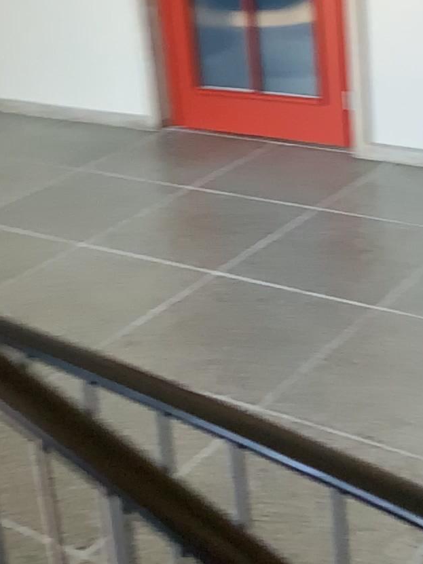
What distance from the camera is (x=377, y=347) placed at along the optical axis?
3303mm

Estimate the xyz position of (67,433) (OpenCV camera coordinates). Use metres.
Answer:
(-0.12, 0.13, 0.94)

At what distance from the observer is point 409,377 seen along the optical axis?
3.12m

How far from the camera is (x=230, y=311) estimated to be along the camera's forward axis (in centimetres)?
364

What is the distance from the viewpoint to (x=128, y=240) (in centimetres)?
428

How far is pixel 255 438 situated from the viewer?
6.91 feet

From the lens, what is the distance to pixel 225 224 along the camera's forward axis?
4.32 m

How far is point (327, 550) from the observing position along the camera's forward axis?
2.47 meters

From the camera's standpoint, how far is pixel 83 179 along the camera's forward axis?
16.4 ft

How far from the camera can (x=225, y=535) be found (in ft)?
2.76
